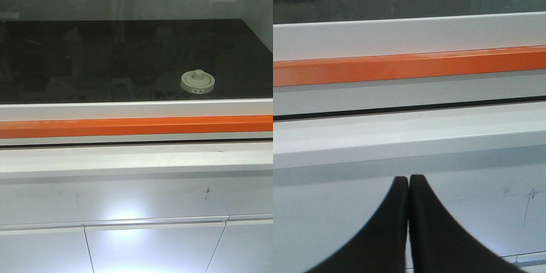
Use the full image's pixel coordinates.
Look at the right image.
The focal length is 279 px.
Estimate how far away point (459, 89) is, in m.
0.34
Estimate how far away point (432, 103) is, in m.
0.34
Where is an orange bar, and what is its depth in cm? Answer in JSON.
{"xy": [415, 65], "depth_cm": 30.0}
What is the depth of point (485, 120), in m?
0.32
